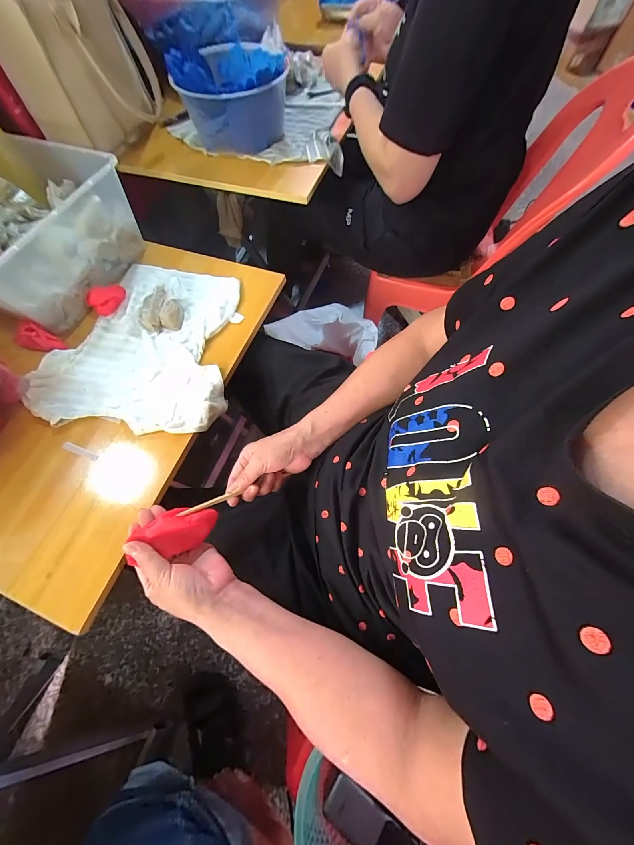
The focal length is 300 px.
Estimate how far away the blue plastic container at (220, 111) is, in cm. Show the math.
Opposite edges: (169, 81), (286, 81)
Physical span ~ 24.1 cm
Span in pixels = 286 - 169 = 117 px
Depth = focal length * physical span / span in pixels = 300 * 24.1 / 117 = 61.8 cm
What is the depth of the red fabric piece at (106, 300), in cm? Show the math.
Opposite edges: (86, 298), (125, 298)
Physical span ~ 6.7 cm
Span in pixels = 125 - 86 = 39 px
Depth = focal length * physical span / span in pixels = 300 * 6.7 / 39 = 51.5 cm
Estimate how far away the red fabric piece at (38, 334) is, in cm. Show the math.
Opposite edges: (19, 323), (65, 349)
Physical span ~ 8.6 cm
Span in pixels = sqrt((65 - 19)**2 + (349 - 323)**2) = 53 px
Depth = focal length * physical span / span in pixels = 300 * 8.6 / 53 = 48.7 cm
